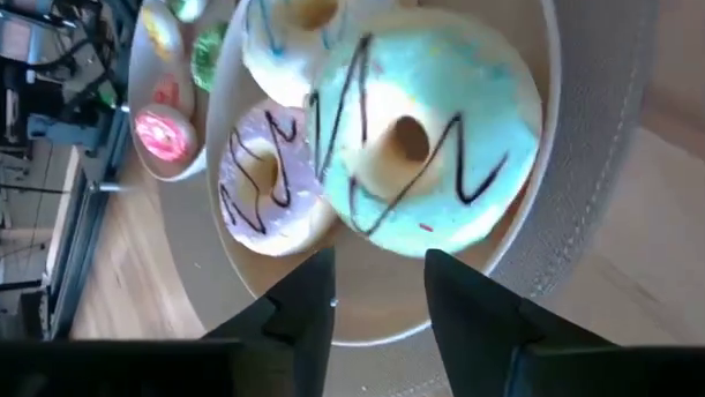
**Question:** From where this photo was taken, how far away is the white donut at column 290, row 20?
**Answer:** 16.7 cm or so.

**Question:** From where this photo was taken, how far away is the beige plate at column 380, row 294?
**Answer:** 18.5 cm or so.

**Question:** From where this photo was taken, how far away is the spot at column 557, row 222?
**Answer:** 13.9 cm or so.

